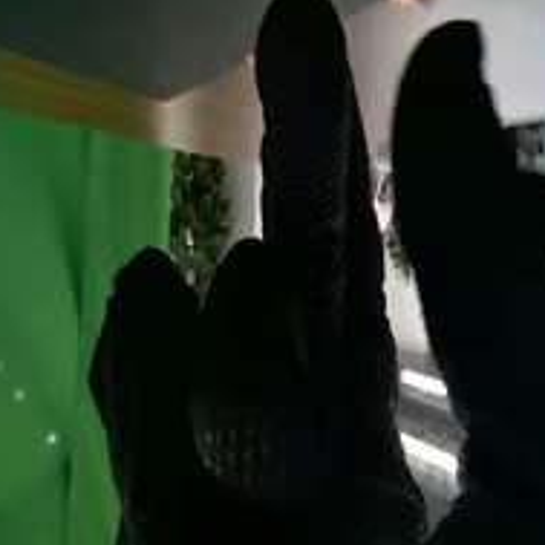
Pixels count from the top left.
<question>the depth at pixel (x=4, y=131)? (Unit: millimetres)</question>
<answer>972 mm</answer>
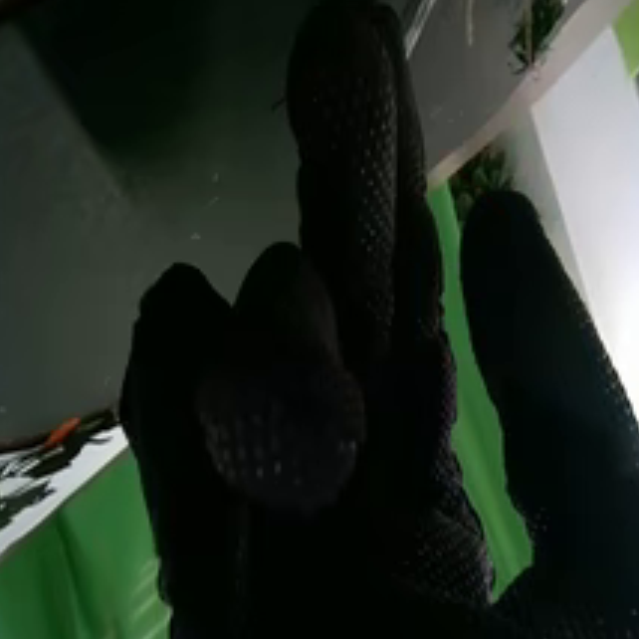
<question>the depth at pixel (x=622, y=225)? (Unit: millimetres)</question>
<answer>2145 mm</answer>
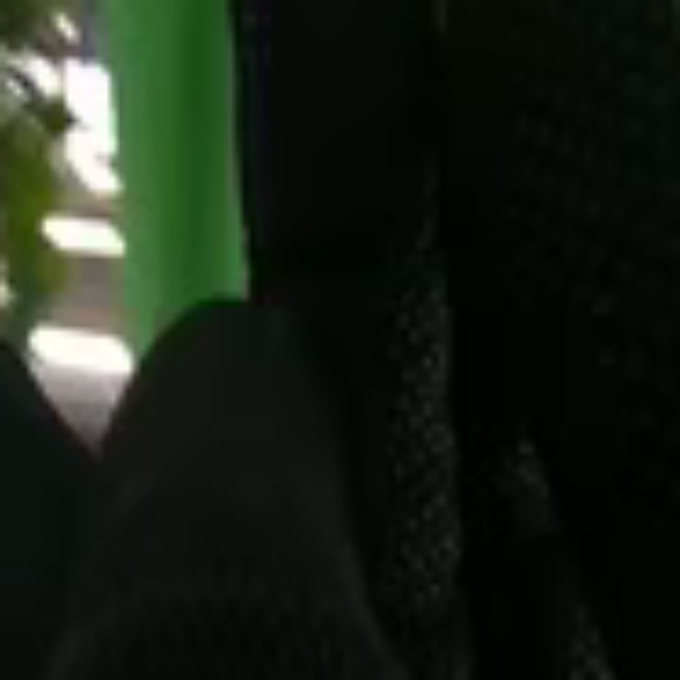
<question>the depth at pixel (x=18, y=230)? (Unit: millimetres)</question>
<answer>2786 mm</answer>
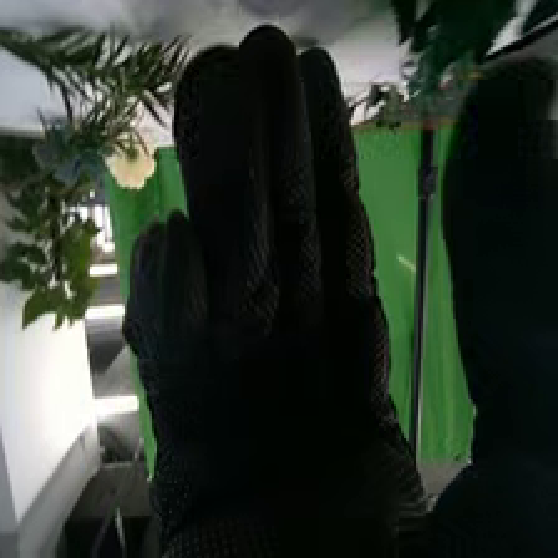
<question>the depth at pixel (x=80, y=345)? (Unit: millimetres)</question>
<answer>3157 mm</answer>
